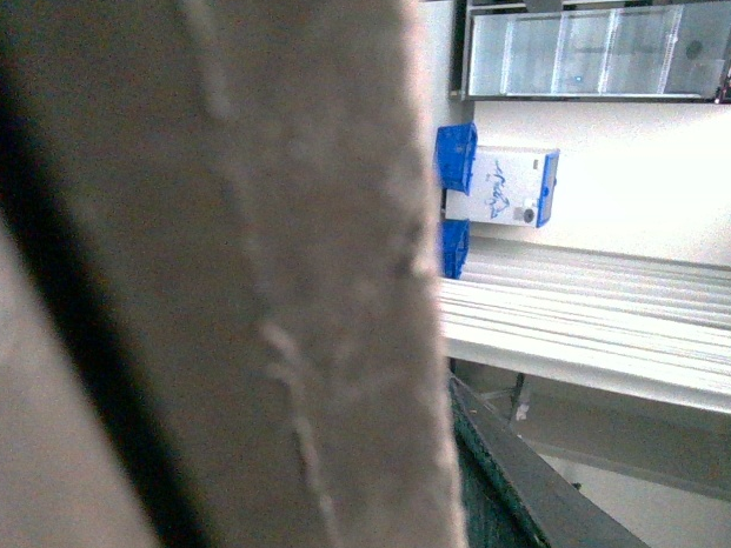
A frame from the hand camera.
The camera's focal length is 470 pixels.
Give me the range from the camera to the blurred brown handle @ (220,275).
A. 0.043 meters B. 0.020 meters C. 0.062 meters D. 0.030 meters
C
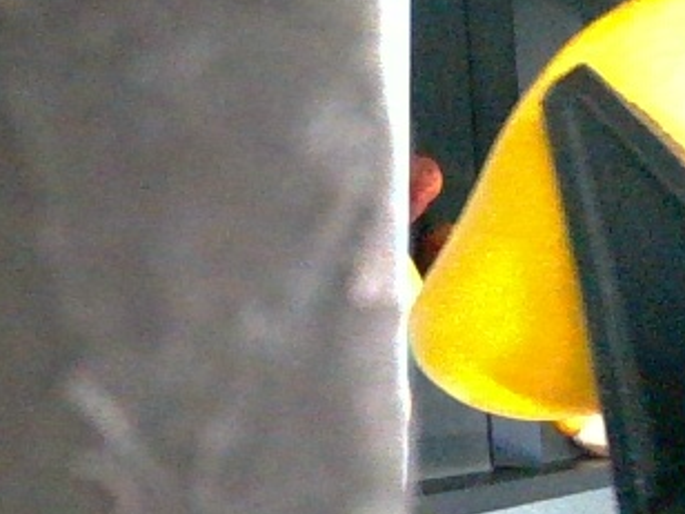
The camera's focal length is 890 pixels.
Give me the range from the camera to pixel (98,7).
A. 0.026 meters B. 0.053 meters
B
